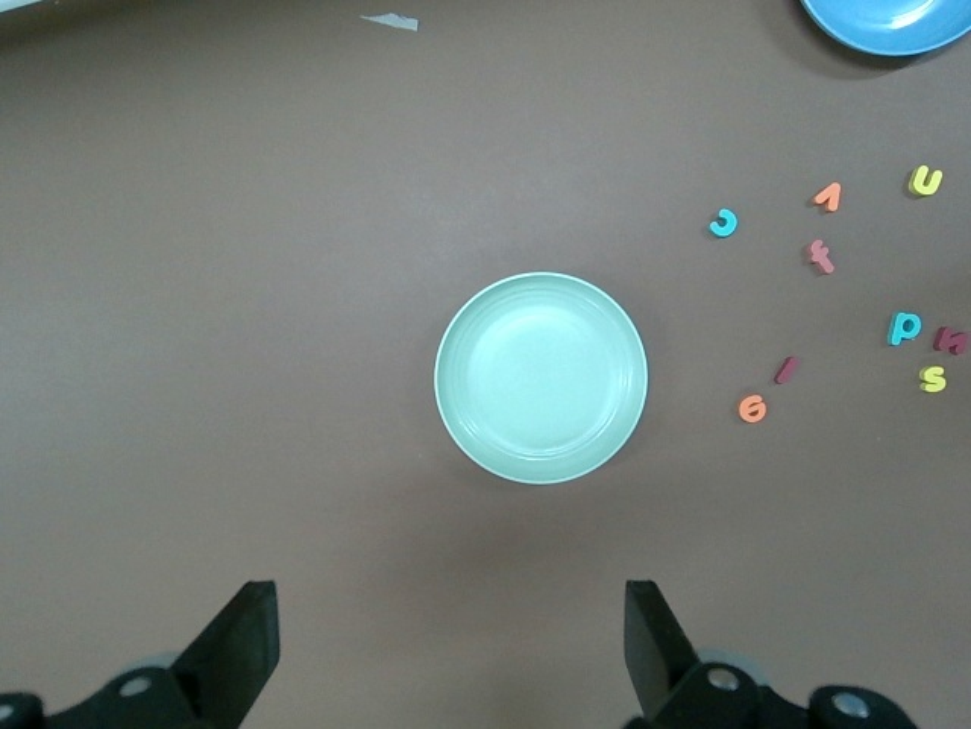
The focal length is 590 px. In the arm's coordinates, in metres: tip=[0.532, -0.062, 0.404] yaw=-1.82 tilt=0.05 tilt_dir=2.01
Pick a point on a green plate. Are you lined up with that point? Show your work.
Green plate: pixel (540, 365)
Where the gripper would land: (496, 385)
Gap right in the picture ≈ 0.043 m
Gap up in the picture ≈ 0.019 m
Picture right, in the arm's axes = (cos(yaw), sin(yaw)) = (cos(-1.82), sin(-1.82)) = (-0.247, -0.969)
Picture up, in the arm's axes = (-sin(yaw), cos(yaw)) = (0.969, -0.247)
Move = gap right × picture right + gap up × picture up = 0.043 × (-0.247, -0.969) + 0.019 × (0.969, -0.247) = (0.008, -0.046) m
Goal = tip + move = (0.532, -0.062) + (0.008, -0.046) = (0.540, -0.108) m
Length of the move = √(0.008² + (-0.046)²) = 0.047 m
Lined up (within 0.02 m)? 0.047 ≥ 0.02, so no
